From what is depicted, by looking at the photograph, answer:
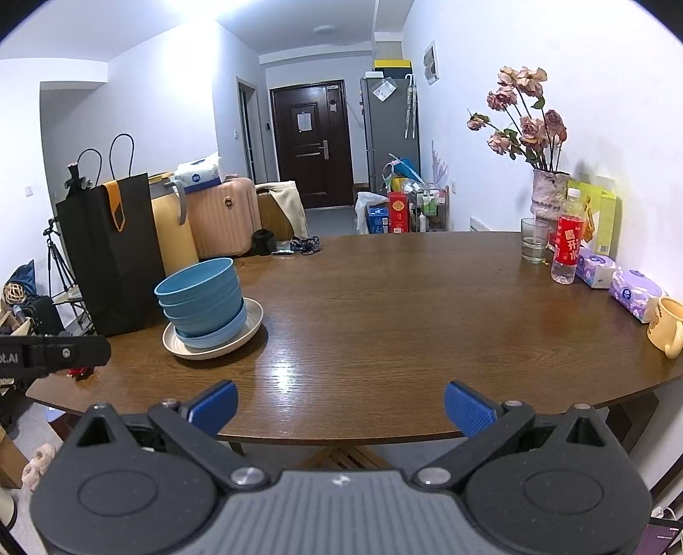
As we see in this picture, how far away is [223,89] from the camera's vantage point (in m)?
2.707

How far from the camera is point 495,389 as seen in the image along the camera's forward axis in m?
0.392

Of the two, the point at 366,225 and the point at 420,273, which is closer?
the point at 420,273

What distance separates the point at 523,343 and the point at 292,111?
17.652ft

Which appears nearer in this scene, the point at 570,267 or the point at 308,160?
the point at 570,267

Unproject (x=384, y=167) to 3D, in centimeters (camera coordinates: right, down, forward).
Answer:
(42.7, -145.6, 306.2)

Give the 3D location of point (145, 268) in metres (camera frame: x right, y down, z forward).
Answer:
(-0.496, -0.096, 0.677)

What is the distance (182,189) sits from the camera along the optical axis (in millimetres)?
747

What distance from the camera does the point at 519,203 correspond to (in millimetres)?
1177

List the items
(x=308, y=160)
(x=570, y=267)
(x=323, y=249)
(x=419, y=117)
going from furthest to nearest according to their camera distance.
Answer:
1. (x=308, y=160)
2. (x=419, y=117)
3. (x=323, y=249)
4. (x=570, y=267)

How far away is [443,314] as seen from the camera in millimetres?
574

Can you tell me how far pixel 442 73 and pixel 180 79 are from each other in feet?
8.246

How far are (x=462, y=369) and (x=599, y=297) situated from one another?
461 millimetres

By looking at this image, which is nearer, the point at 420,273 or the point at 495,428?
the point at 495,428

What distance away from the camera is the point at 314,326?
0.576 meters

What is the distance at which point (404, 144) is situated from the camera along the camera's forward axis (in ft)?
10.289

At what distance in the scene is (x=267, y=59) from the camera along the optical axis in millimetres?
3897

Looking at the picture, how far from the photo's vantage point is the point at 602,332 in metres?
0.455

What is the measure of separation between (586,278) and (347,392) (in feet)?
2.150

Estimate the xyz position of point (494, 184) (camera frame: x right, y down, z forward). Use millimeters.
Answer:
(777, -633, 1411)

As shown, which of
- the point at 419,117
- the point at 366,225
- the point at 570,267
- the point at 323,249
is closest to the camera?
the point at 570,267

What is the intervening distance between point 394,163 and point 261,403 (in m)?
3.012

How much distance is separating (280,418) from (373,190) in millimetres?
3378
